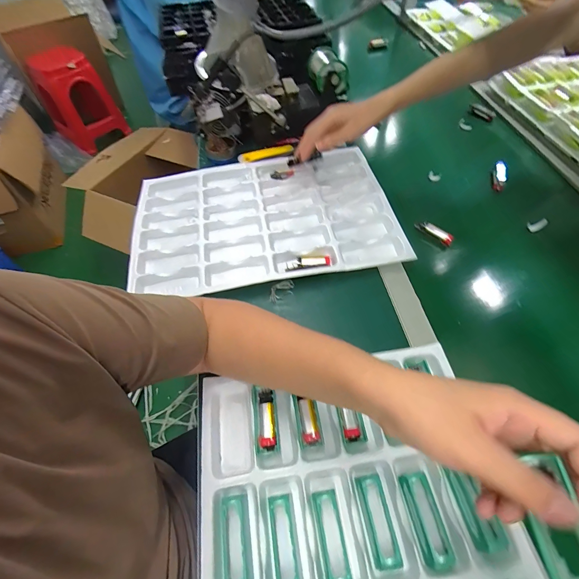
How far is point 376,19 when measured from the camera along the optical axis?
4.190ft

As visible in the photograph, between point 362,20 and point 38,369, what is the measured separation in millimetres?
1625

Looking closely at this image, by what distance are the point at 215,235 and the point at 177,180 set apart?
0.555 feet

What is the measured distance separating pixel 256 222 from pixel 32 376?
0.444 metres

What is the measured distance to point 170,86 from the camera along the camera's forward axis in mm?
920

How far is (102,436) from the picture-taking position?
0.251 meters

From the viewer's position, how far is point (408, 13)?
1196 mm

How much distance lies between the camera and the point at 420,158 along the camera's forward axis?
3.121 feet

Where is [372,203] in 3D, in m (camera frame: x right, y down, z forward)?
(0.155, -0.160, 0.588)

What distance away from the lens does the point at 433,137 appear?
2.969 feet

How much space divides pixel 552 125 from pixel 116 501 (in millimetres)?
1044

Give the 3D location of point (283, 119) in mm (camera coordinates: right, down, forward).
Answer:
(-14, -370, 686)

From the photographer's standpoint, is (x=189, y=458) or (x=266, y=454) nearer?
(x=266, y=454)

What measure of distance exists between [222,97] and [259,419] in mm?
637

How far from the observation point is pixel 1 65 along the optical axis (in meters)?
1.716

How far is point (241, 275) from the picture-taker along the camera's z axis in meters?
0.540

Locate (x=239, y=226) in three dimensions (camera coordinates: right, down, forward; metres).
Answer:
(-0.094, -0.120, 0.598)

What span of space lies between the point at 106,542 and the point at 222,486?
0.416 feet

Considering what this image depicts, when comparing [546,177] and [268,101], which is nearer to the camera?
[268,101]

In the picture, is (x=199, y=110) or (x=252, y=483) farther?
(x=199, y=110)

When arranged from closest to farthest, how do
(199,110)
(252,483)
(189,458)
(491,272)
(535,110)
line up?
(252,483) → (189,458) → (199,110) → (535,110) → (491,272)

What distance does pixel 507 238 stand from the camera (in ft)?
3.189

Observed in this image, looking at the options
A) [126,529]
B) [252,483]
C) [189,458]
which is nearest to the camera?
[126,529]
